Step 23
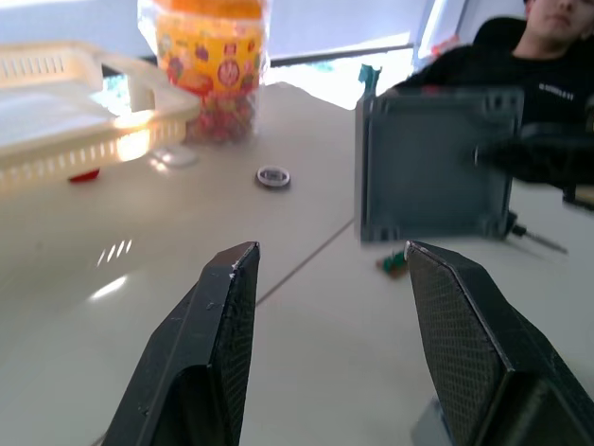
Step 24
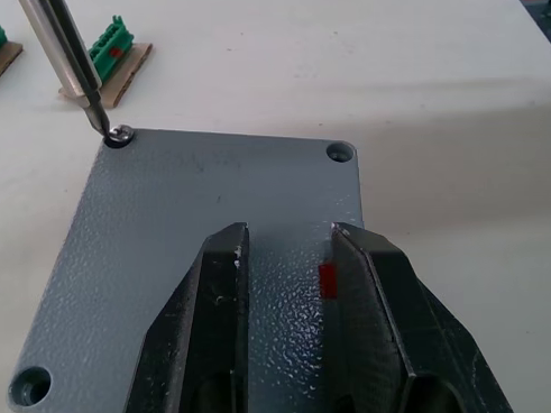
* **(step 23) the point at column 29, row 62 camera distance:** 51.0 cm.
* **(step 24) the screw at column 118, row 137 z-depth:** 12.1 cm.
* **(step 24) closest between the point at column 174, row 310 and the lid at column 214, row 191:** The point at column 174, row 310.
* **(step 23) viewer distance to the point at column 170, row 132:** 44.0 cm.
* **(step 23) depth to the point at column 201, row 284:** 7.3 cm.
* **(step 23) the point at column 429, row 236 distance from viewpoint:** 20.6 cm.
